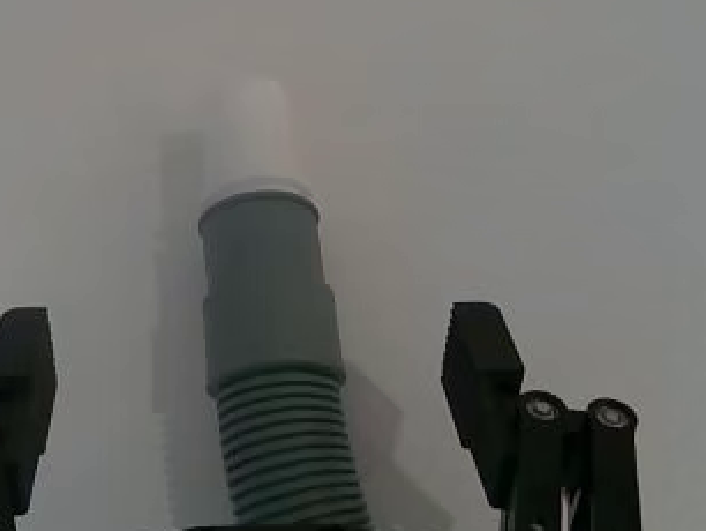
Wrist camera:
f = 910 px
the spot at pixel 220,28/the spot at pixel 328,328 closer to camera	The spot at pixel 328,328.
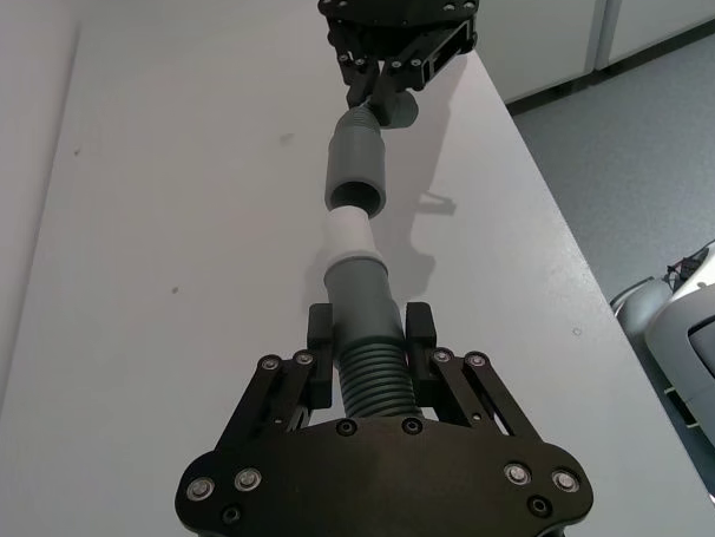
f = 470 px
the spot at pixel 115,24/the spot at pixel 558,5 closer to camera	The spot at pixel 115,24.
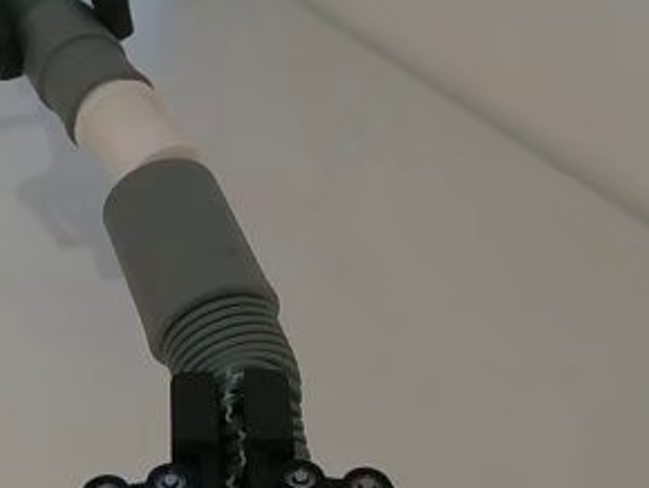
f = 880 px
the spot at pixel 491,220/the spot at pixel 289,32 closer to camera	The spot at pixel 491,220.
